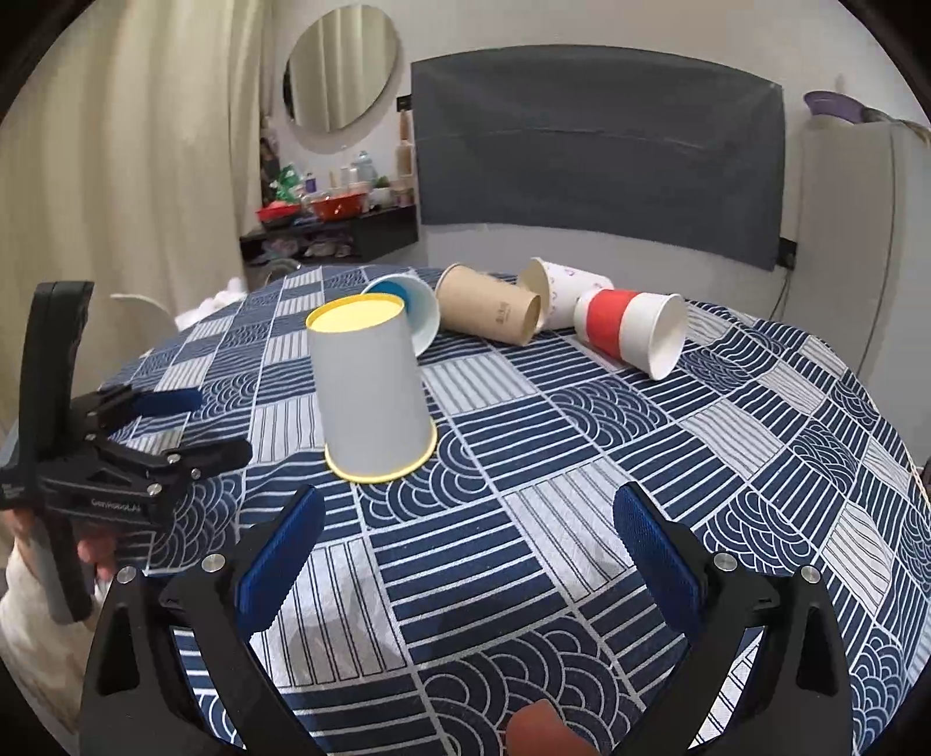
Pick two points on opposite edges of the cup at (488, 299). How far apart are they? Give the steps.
Physical size ≈ 5.5 cm
Edge pixels: (475, 334), (497, 279)
Size in pixels = √((497 - 475)² + (334 - 279)²) = 59 px
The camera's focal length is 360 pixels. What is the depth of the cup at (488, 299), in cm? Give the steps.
Depth = focal length × physical size / size in pixels = 360 × 5.5 / 59 = 33.6 cm
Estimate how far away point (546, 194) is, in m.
0.92
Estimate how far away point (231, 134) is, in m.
0.87
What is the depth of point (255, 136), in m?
1.01
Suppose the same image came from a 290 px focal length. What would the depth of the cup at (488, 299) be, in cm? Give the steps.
Depth = focal length × physical size / size in pixels = 290 × 5.5 / 59 = 27.0 cm
